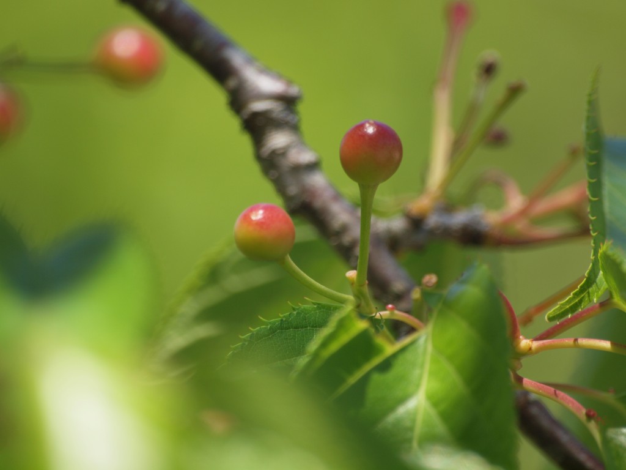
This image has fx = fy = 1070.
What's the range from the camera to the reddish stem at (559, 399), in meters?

0.139 m

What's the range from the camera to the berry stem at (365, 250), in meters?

0.132 m

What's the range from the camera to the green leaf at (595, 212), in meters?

0.142 m

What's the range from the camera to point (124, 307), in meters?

0.117 m

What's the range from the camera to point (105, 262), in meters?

0.129 m

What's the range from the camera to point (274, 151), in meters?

0.188 m

